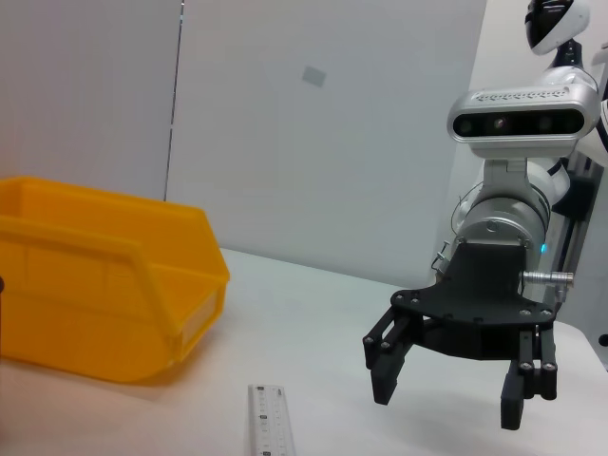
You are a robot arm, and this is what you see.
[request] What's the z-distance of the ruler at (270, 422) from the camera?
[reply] 430 mm
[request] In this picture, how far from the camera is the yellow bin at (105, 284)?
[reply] 427 mm
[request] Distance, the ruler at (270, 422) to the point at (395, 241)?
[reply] 437 mm
